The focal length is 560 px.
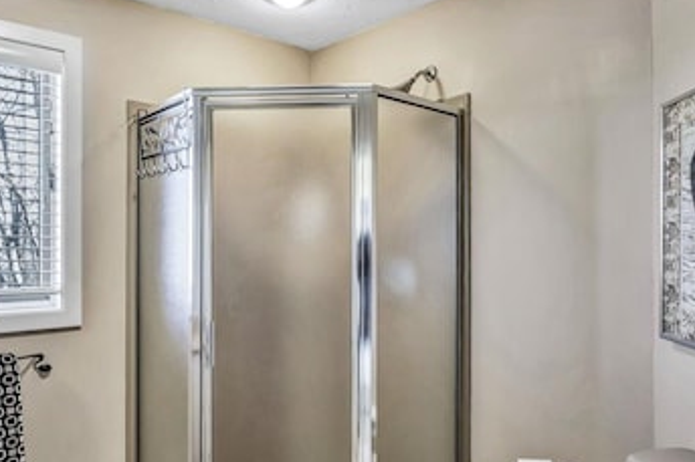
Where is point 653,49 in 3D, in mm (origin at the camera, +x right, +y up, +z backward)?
(941, 556, -1780)

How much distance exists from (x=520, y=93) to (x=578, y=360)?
98 cm

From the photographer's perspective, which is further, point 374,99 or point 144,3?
point 144,3

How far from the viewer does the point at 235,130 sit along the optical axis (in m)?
1.97

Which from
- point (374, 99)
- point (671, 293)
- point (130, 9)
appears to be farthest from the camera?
point (130, 9)

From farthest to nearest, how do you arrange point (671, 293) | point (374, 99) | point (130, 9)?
point (130, 9) > point (374, 99) > point (671, 293)

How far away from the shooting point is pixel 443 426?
2.17m

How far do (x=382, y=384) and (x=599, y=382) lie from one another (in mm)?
718

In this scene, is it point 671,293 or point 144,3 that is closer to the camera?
point 671,293

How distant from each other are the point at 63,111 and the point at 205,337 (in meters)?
1.05

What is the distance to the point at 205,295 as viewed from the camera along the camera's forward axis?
194 cm

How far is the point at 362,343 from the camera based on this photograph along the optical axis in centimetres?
193

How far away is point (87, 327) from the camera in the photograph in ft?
7.15

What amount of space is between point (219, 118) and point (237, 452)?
1.20 metres

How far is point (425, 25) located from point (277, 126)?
0.91 m

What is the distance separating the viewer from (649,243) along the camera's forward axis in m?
1.75

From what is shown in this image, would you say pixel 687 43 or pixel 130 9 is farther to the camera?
pixel 130 9

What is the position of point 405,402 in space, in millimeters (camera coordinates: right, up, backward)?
(209, -638, -2033)

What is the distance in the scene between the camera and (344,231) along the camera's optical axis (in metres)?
1.96

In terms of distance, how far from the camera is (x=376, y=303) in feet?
6.39

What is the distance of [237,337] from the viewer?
1.95 m

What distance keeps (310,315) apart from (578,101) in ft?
3.87

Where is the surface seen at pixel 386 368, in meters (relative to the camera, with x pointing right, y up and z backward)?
(0.14, -0.50, -1.98)
